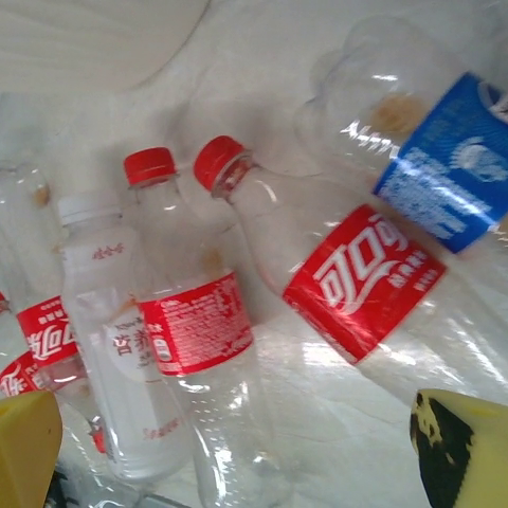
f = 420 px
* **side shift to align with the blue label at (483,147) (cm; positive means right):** +8.4
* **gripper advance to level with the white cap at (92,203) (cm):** 19.4
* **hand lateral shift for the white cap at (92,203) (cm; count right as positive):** -9.2
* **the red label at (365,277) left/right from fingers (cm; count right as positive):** +5.4
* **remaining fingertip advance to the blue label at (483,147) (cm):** 7.3
